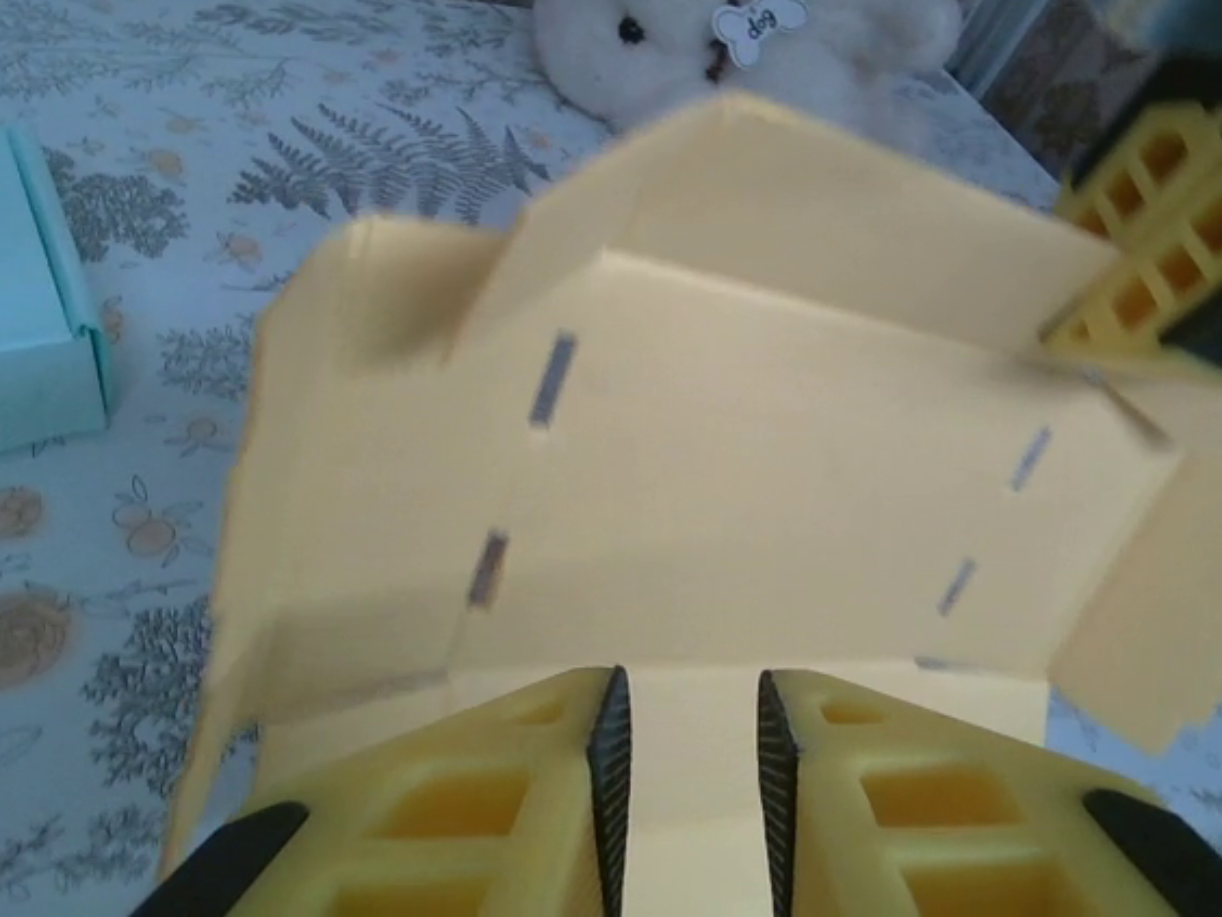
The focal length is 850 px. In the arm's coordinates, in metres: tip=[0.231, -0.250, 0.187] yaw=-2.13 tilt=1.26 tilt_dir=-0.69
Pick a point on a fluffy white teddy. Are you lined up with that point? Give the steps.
Fluffy white teddy: pixel (655, 18)
Going straight down, the gripper lands: below the picture
Offset right in the picture ≈ 0.016 m
Offset up in the picture ≈ 0.414 m
Picture right, in the arm's axes = (cos(yaw), sin(yaw)) = (cos(-2.13), sin(-2.13)) = (-0.531, -0.848)
Picture up, in the arm's axes = (-sin(yaw), cos(yaw)) = (0.848, -0.531)
Move = offset right · picture right + offset up · picture up = 0.016 · (-0.531, -0.848) + 0.414 · (0.848, -0.531) = (0.343, -0.233) m
Target = tip + move = (0.231, -0.250) + (0.343, -0.233) = (0.574, -0.483) m
Distance to move = √(0.343² + (-0.233)²) = 0.415 m
Lined up (within 0.02 m)? 0.415 ≥ 0.02, so no
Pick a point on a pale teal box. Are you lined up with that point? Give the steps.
Pale teal box: pixel (44, 343)
Going straight down, the gripper lands: below the picture
Offset right in the picture ≈ -0.145 m
Offset up in the picture ≈ 0.136 m
Picture right, in the arm's axes = (cos(yaw), sin(yaw)) = (cos(-2.13), sin(-2.13)) = (-0.531, -0.848)
Picture up, in the arm's axes = (-sin(yaw), cos(yaw)) = (0.848, -0.531)
Move = offset right · picture right + offset up · picture up = -0.145 · (-0.531, -0.848) + 0.136 · (0.848, -0.531) = (0.192, 0.051) m
Target = tip + move = (0.231, -0.250) + (0.192, 0.051) = (0.423, -0.199) m
Distance to move = √(0.192² + 0.051²) = 0.199 m
Lined up (within 0.02 m)? 0.199 ≥ 0.02, so no
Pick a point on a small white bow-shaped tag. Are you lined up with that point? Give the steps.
Small white bow-shaped tag: pixel (774, 11)
Going straight down, the gripper lands: below the picture
Offset right in the picture ≈ 0.077 m
Offset up in the picture ≈ 0.429 m
Picture right, in the arm's axes = (cos(yaw), sin(yaw)) = (cos(-2.13), sin(-2.13)) = (-0.531, -0.848)
Picture up, in the arm's axes = (-sin(yaw), cos(yaw)) = (0.848, -0.531)
Move = offset right · picture right + offset up · picture up = 0.077 · (-0.531, -0.848) + 0.429 · (0.848, -0.531) = (0.323, -0.293) m
Target = tip + move = (0.231, -0.250) + (0.323, -0.293) = (0.554, -0.543) m
Distance to move = √(0.323² + (-0.293)²) = 0.436 m
Lined up (within 0.02 m)? 0.436 ≥ 0.02, so no
